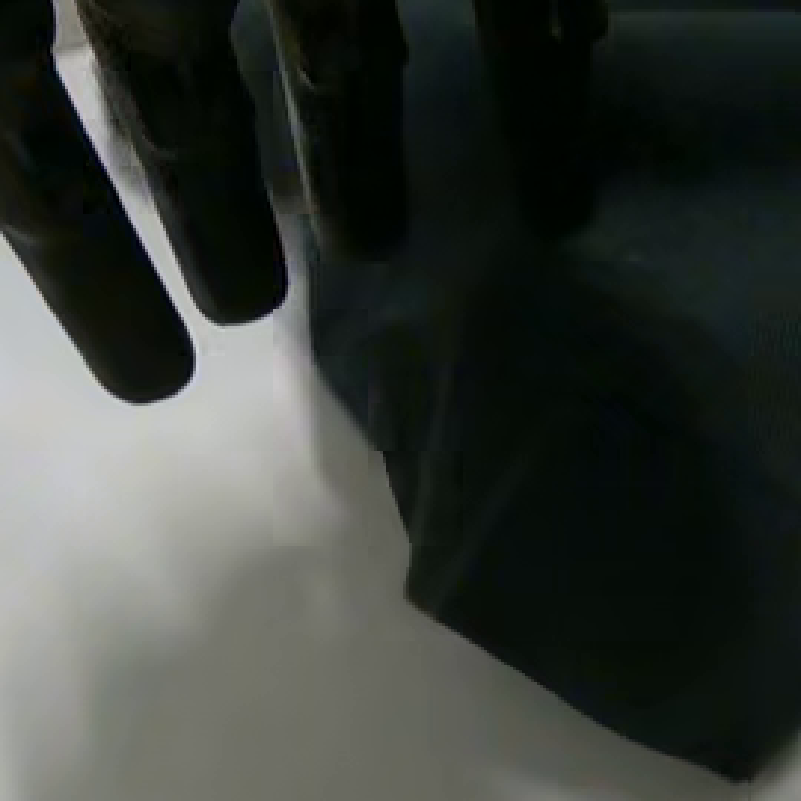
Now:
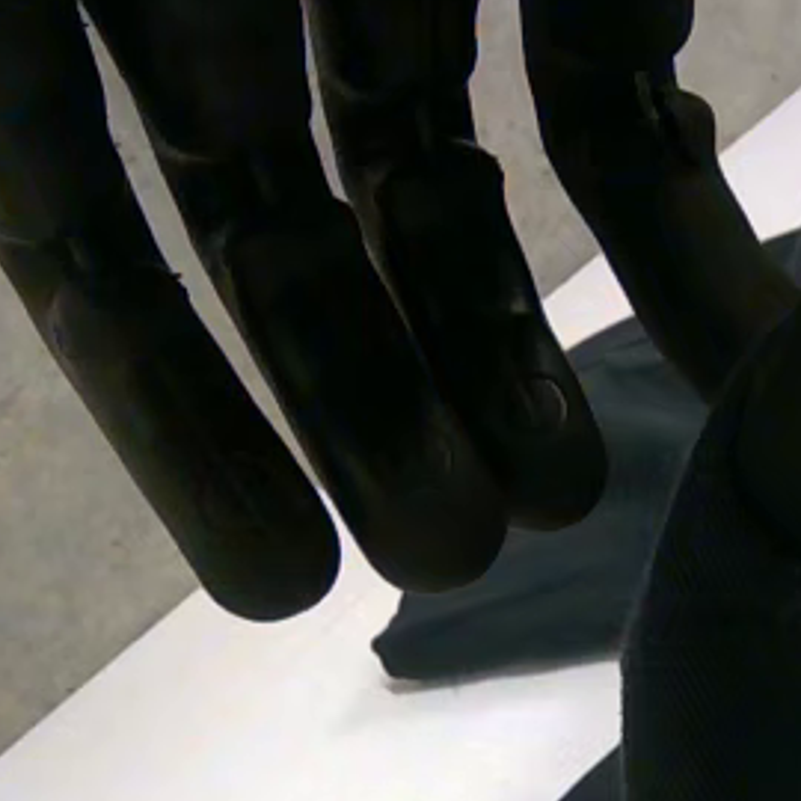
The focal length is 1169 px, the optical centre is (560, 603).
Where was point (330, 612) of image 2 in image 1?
hidden
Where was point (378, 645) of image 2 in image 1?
hidden
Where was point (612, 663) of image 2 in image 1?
hidden
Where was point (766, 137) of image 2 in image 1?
out of view
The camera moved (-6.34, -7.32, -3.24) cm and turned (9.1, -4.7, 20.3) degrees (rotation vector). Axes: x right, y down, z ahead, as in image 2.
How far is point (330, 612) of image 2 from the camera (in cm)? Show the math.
Match in image 1: hidden, so can't triangulate
Depth by eye ≈ 55.1 cm
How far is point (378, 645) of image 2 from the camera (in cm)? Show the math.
Match in image 1: hidden, so can't triangulate
Depth by eye ≈ 46.9 cm
